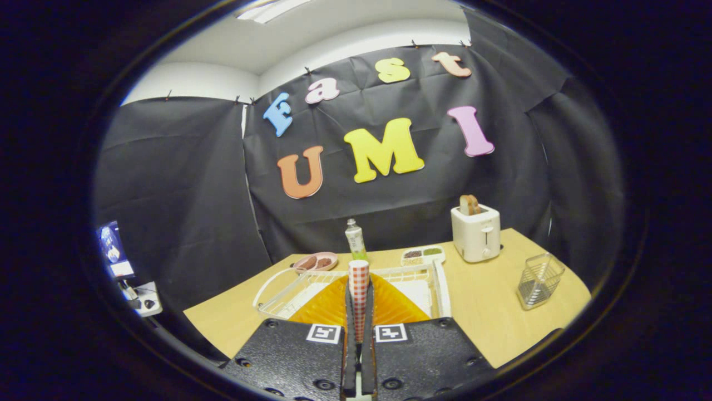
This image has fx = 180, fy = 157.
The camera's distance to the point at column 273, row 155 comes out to 1.042 meters.
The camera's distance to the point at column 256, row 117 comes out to 1.053 meters.
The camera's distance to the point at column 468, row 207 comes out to 0.536 meters.
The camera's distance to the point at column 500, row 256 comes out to 0.419 meters.
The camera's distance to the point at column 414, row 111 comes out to 0.771 meters.
